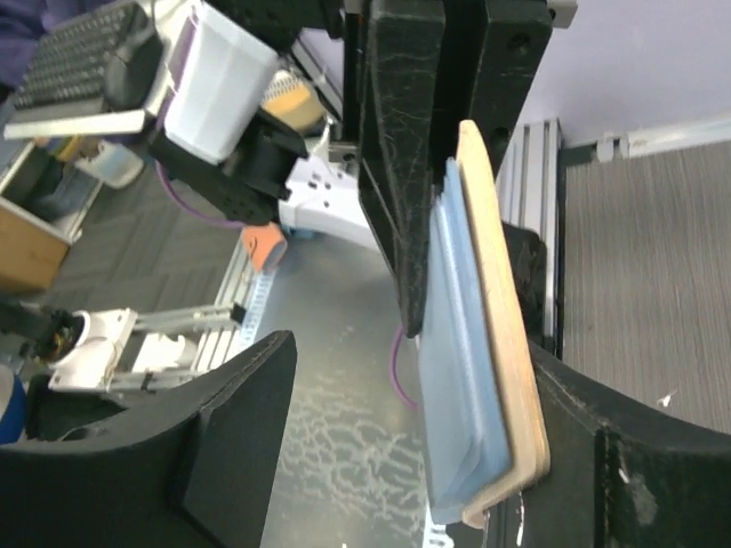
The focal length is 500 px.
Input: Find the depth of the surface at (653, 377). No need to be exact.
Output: The surface at (653, 377) appears at a camera distance of 47 centimeters.
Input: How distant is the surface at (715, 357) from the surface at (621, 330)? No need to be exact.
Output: The actual distance between the surface at (621, 330) and the surface at (715, 357) is close to 9 centimeters.
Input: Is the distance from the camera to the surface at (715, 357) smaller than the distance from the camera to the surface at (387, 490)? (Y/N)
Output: Y
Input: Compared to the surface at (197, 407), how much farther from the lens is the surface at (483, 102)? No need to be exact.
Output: The offset in depth of the surface at (483, 102) relative to the surface at (197, 407) is 8 centimeters.
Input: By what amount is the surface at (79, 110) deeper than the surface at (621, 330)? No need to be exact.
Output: Seen from the camera, the surface at (79, 110) lies further off than the surface at (621, 330) by about 11 centimeters.
